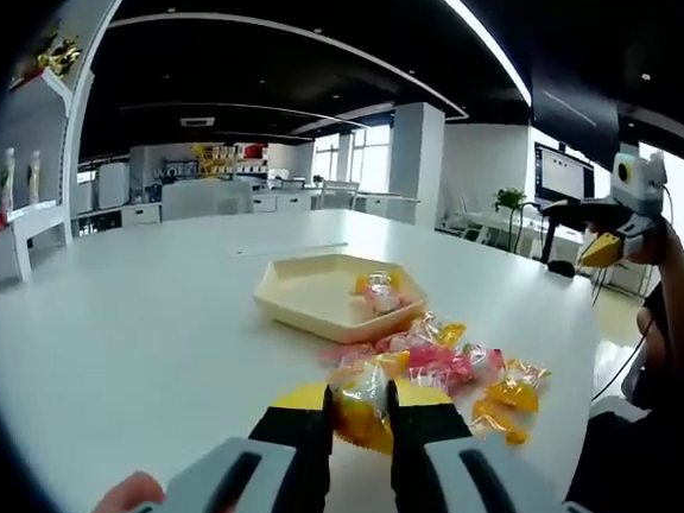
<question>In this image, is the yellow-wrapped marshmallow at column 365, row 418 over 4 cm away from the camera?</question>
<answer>Yep</answer>
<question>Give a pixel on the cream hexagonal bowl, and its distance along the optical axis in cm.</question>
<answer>column 311, row 292, 33 cm</answer>
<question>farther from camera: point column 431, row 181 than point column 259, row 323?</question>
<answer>Yep</answer>
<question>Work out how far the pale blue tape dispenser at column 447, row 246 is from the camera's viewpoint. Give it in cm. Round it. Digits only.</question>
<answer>No pale blue tape dispenser visible</answer>
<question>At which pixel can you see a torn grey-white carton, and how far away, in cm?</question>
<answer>No torn grey-white carton in this image</answer>
